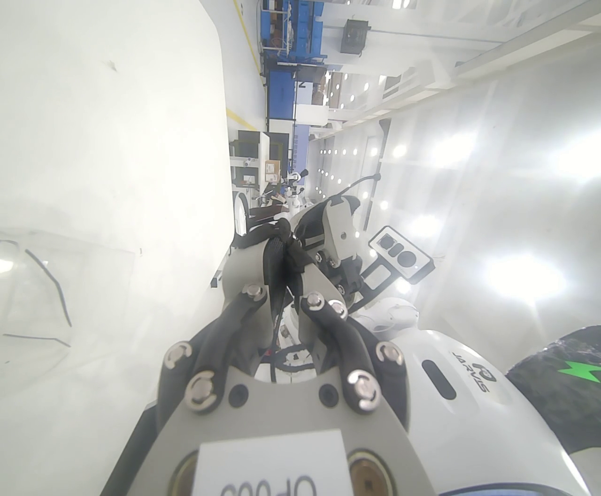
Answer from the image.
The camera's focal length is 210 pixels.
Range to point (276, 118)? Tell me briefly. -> About 5.3 m from the camera.
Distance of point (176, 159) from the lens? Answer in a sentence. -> I'd estimate 0.4 m.
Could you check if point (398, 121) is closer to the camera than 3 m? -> No.
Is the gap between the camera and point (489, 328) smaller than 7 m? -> Yes.
